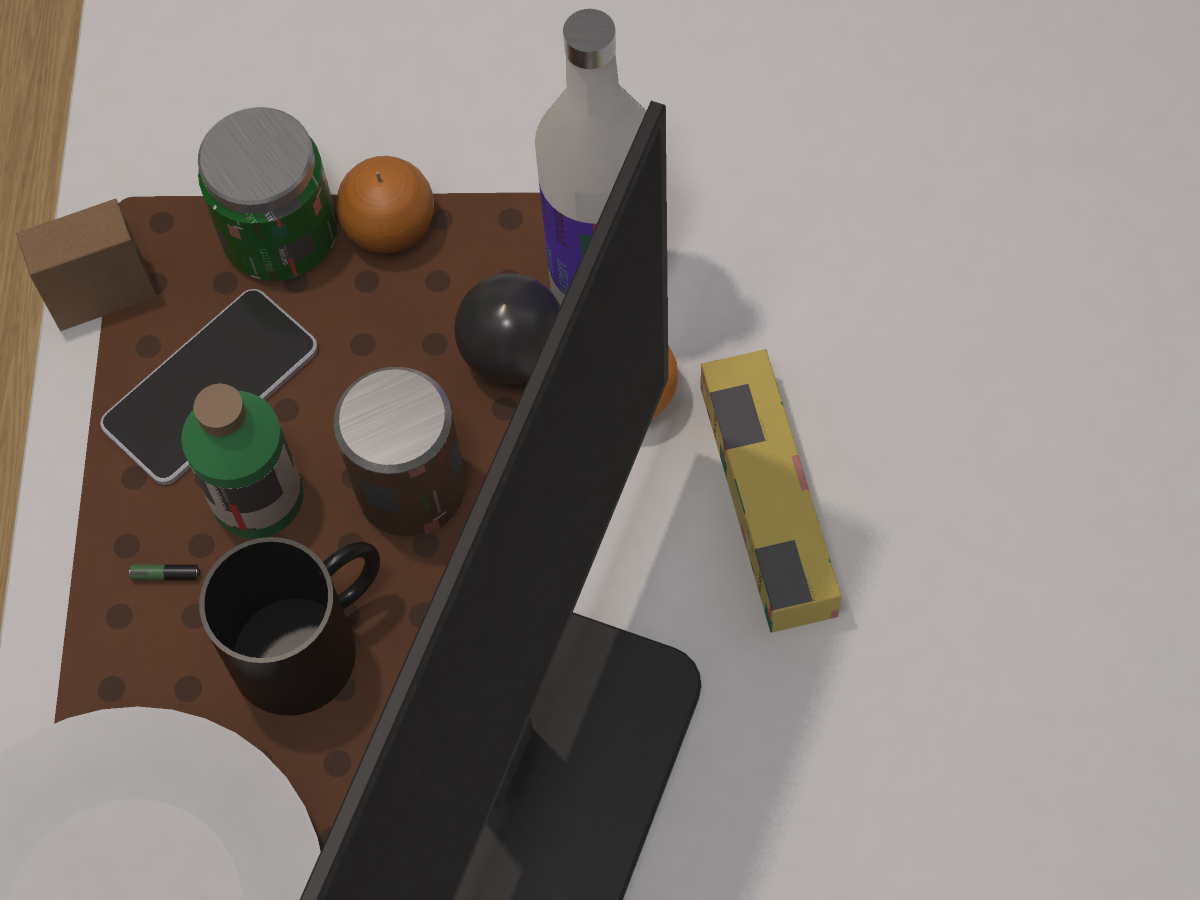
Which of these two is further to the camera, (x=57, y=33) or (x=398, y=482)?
(x=57, y=33)

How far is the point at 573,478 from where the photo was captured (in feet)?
3.898

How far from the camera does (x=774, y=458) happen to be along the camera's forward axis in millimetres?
1421

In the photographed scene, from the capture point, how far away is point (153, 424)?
4.854 feet

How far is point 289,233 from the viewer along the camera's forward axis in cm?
147.6

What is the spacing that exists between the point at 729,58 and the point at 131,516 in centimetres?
54.3

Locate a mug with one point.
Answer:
(280, 616)

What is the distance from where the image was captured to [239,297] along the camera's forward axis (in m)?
1.519

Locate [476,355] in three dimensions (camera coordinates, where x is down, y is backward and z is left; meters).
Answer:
(-0.062, -1.444, 0.082)

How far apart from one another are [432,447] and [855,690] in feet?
1.019

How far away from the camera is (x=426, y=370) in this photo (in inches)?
59.02

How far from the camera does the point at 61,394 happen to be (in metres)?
1.501

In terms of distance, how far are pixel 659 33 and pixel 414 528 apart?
43.4 cm

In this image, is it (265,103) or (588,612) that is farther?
(265,103)

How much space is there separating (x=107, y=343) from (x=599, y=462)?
17.39 inches

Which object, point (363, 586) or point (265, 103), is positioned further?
point (265, 103)

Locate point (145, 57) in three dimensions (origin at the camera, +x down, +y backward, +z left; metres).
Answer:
(-0.290, -1.617, 0.336)

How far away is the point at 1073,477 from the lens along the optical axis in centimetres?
145.0

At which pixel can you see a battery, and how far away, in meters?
(164, 572), 1.431 meters
